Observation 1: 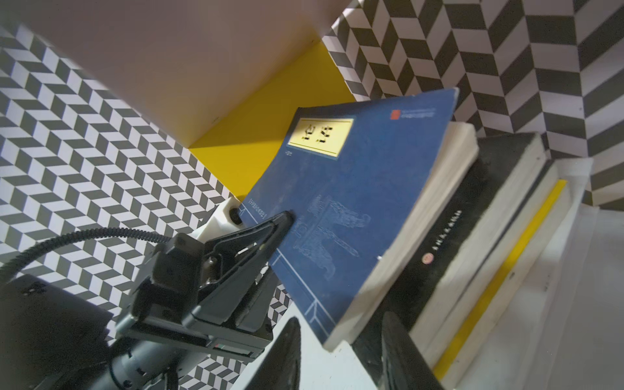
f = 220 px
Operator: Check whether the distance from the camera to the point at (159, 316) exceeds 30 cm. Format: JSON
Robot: {"answer": false}
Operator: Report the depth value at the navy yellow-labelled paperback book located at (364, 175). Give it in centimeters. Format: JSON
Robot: {"answer_cm": 14.6}
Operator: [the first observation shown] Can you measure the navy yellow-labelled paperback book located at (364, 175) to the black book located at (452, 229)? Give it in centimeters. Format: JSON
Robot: {"answer_cm": 5.9}
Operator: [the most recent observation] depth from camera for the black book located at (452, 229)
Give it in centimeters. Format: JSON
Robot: {"answer_cm": 12.8}
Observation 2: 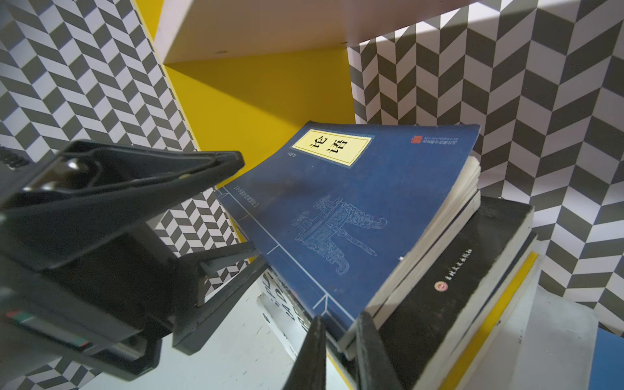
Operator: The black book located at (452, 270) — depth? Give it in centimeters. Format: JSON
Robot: {"answer_cm": 12.3}
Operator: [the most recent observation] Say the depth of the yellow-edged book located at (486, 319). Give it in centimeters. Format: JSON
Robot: {"answer_cm": 13.1}
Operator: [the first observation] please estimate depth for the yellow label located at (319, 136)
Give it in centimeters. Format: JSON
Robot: {"answer_cm": 20.5}
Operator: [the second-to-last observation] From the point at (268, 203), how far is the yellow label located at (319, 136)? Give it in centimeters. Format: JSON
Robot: {"answer_cm": 7.6}
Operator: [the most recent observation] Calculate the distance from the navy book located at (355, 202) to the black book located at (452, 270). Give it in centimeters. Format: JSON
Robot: {"answer_cm": 6.4}
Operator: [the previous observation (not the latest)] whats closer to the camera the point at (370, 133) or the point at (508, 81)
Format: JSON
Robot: {"answer": "point at (370, 133)"}
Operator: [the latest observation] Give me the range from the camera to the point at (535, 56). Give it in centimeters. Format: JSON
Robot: {"answer_cm": 20.7}
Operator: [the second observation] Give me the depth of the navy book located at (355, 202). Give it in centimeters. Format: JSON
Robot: {"answer_cm": 13.8}
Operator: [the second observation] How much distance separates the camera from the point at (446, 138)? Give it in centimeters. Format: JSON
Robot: {"answer_cm": 14.8}
